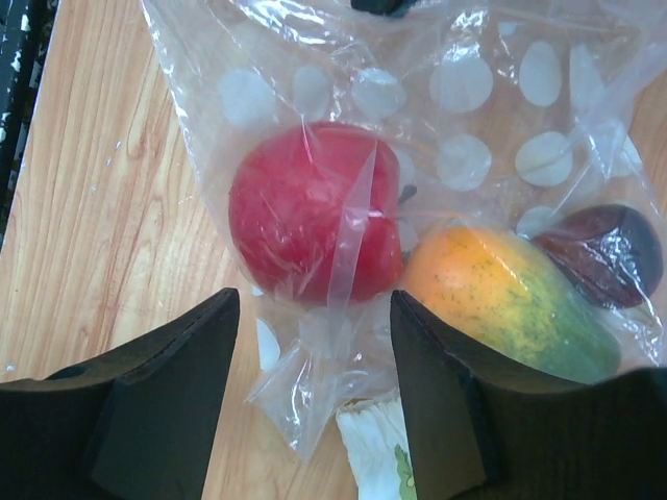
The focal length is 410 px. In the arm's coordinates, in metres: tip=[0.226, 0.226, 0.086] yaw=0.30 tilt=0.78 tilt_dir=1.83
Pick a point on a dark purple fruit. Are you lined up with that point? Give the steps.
Dark purple fruit: at (606, 247)
Where the gripper would land if lowered straight down: (312, 290)
Offset right in the picture ~ 0.131 m
Offset up in the picture ~ 0.017 m
Picture right, in the arm's axes = (cos(yaw), sin(yaw)) = (cos(0.30), sin(0.30)) = (0.955, 0.296)
Picture up, in the arm's axes = (-sin(yaw), cos(yaw)) = (-0.296, 0.955)
Move = offset right * picture right + offset up * picture up = 0.131 * (0.955, 0.296) + 0.017 * (-0.296, 0.955) = (0.120, 0.055) m
New position = tip + move = (0.226, 0.226) + (0.120, 0.055) = (0.346, 0.281) m
Distance to move = sqrt(0.120**2 + 0.055**2) = 0.132 m
Lined up (within 0.02 m)? 0.132 >= 0.02, so no
